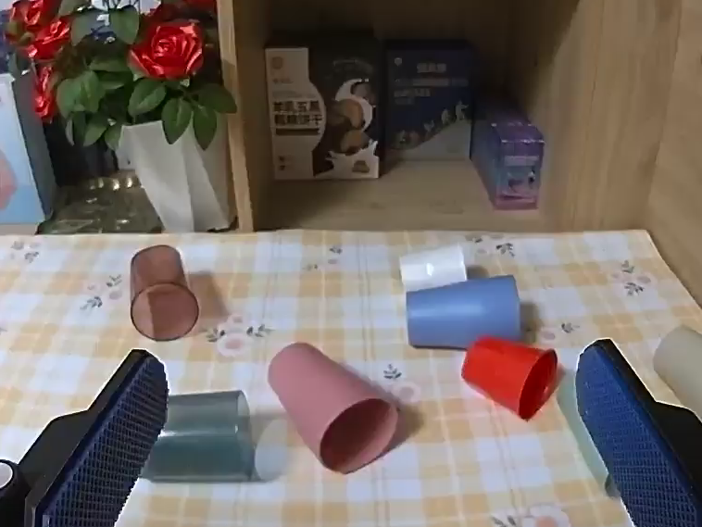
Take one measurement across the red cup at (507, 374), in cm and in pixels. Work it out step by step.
Real size ≈ 5.7 cm
Opposite edges: (492, 401), (526, 342)
Apparent size = √((526 - 492)² + (401 - 342)²) = 68 px
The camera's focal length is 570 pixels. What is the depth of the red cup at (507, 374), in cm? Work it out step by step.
Distance from the camera = focal length · real size / apparent size = 570 · 5.7 / 68 = 47.8 cm
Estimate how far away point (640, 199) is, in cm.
73.1
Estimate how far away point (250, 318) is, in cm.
59.0
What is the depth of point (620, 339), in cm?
54.9
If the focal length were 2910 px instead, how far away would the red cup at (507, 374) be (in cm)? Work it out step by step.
Distance from the camera = focal length · real size / apparent size = 2910 · 5.7 / 68 = 243.9 cm
